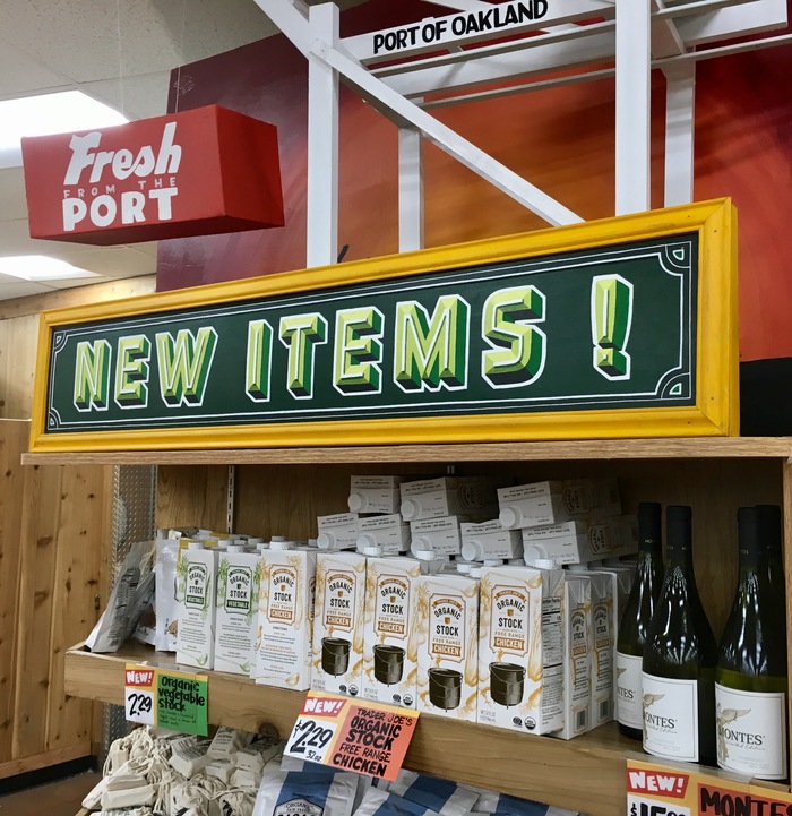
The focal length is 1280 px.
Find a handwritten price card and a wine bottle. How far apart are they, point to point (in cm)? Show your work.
Handwritten price card: at (352, 735), depth ≈ 163.5 cm
Wine bottle: at (751, 666), depth ≈ 152.6 cm
Gap across the image ≈ 49.2 cm
Depth gap = 163.5 - 152.6 = 10.9 cm
Distance = √(gap across the image² + depth gap²) = √(49.2² + 10.9²) = 50.4 cm
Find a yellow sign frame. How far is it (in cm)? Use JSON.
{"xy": [483, 426], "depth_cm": 157.0}
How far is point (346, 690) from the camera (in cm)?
170.5
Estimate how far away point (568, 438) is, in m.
1.499
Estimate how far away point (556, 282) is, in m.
1.536
